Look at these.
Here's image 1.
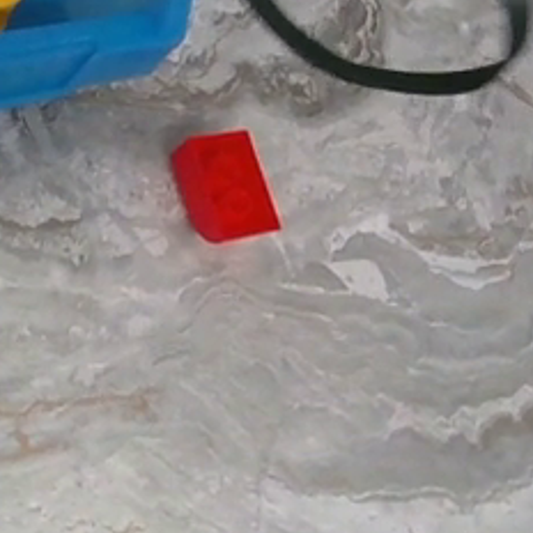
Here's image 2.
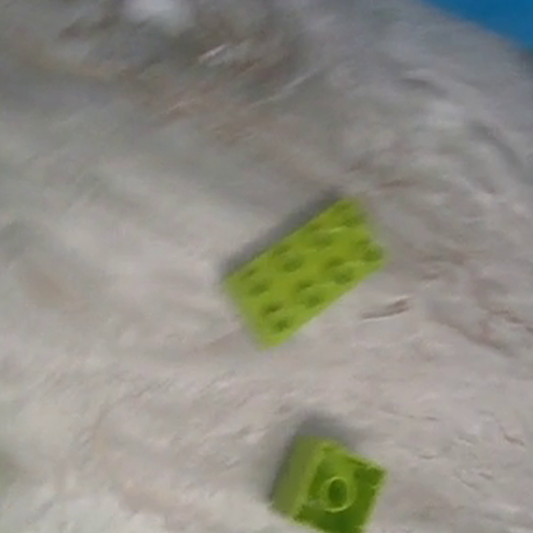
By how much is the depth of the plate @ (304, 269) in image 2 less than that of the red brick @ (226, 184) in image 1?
10.7cm
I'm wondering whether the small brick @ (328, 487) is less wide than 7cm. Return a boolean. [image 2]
True
